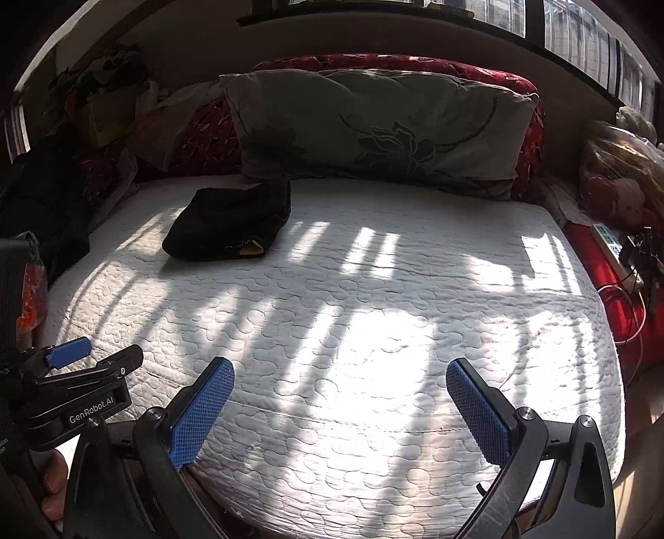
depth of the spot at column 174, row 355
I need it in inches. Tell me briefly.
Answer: Somewhere near 9.5 inches.
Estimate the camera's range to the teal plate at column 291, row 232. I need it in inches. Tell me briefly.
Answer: I can't spot any teal plate.
